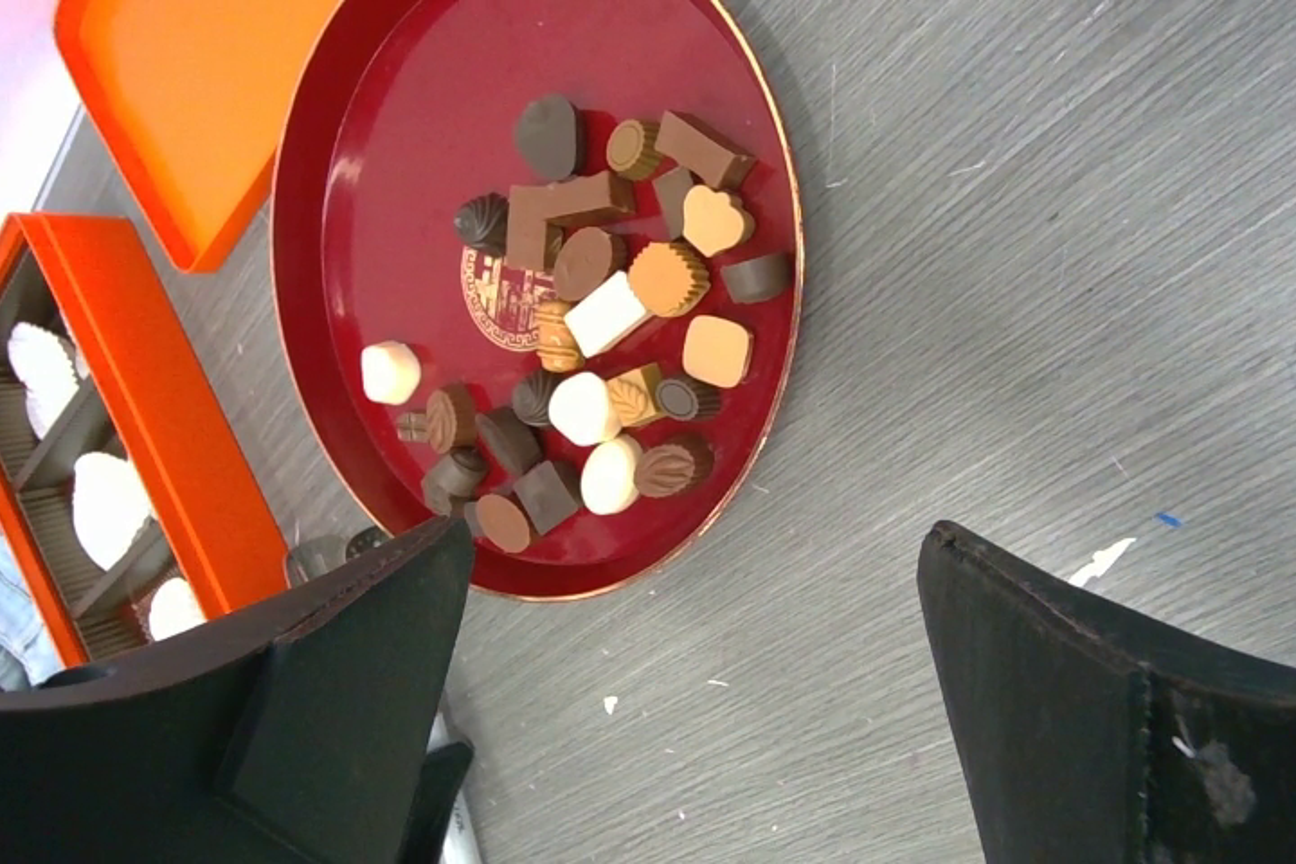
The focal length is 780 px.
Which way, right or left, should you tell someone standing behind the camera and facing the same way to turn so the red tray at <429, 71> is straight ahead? Left
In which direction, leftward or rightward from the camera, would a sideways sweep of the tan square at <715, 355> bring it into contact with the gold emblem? Leftward
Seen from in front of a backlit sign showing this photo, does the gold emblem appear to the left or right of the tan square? Left
